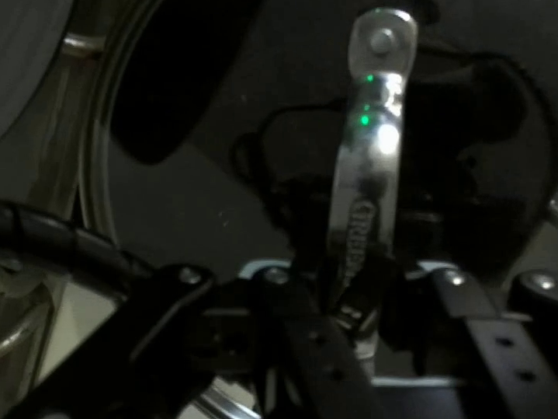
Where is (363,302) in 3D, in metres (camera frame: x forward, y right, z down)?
(0.149, 0.021, 0.024)

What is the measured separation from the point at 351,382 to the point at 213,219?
0.149m

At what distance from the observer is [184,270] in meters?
0.130

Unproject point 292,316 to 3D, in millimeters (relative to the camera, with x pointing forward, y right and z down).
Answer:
(106, 2, 20)

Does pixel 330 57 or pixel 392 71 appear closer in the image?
pixel 392 71

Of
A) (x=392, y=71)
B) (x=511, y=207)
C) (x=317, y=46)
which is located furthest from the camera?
(x=511, y=207)

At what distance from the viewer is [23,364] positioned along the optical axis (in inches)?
10.18

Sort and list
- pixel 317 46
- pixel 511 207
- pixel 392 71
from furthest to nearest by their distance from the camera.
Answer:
pixel 511 207, pixel 317 46, pixel 392 71

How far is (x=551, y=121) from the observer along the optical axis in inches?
8.62

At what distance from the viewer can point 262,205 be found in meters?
0.227

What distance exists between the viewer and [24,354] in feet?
0.842

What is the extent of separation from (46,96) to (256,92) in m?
0.087

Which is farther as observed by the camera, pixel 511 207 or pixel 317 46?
pixel 511 207

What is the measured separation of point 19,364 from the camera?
0.259m

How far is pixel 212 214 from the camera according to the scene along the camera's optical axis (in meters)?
0.228

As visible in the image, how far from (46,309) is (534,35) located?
0.732ft

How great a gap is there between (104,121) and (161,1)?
49 millimetres

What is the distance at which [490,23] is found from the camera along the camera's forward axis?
205 mm

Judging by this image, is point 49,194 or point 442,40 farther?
point 49,194

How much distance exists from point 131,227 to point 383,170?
0.389 feet

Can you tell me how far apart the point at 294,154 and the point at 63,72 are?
3.81 inches

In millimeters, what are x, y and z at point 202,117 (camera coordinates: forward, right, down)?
(213, -29, -35)

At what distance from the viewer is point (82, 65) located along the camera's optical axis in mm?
216
